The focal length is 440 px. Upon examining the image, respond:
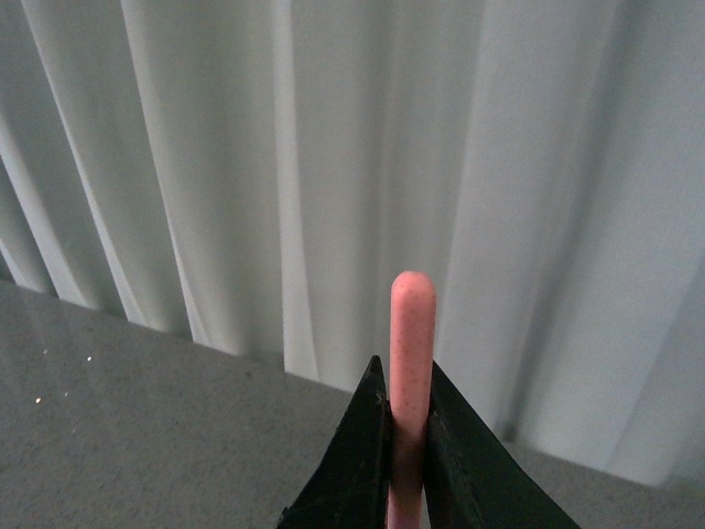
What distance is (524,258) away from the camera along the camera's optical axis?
393mm

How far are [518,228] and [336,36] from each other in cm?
21.9

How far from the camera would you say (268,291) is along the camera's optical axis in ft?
1.884

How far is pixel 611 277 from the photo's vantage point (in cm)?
36.7

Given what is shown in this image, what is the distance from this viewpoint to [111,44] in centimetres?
45.9

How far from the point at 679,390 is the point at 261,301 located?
18.45 inches

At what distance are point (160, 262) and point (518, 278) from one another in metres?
0.473

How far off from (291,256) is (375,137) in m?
0.153

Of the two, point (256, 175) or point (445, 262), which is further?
point (256, 175)

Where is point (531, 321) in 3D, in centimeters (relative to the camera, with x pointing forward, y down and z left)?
(45.5, 5.3, -18.5)

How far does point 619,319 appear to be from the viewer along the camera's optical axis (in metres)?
0.375

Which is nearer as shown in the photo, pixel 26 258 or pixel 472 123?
pixel 472 123

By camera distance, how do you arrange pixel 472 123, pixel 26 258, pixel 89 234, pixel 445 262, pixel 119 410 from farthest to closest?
pixel 26 258, pixel 89 234, pixel 119 410, pixel 445 262, pixel 472 123

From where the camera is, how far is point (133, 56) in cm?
41.9

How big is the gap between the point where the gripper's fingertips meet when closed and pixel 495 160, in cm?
28.6

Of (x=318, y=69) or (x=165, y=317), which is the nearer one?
(x=318, y=69)

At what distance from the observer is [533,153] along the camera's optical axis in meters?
0.341

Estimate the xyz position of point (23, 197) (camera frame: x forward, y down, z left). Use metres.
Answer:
(0.628, -0.104, 0.477)

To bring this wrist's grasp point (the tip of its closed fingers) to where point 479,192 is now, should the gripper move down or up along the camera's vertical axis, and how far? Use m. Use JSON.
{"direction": "up", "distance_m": 0.086}

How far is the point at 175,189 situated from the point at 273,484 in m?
0.336

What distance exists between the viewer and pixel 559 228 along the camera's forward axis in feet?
1.324

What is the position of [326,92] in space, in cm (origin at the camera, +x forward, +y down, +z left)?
(37.4, -15.2, 2.3)

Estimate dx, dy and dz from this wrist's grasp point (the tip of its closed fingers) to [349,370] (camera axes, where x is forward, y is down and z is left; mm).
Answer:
(457, 106, 13)

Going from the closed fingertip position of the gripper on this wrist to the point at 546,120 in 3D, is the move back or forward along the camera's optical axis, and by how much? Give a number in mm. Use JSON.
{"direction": "forward", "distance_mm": 228}

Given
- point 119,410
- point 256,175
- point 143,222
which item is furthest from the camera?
point 143,222

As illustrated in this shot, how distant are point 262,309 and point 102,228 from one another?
235mm

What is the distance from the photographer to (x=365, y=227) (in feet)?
1.504
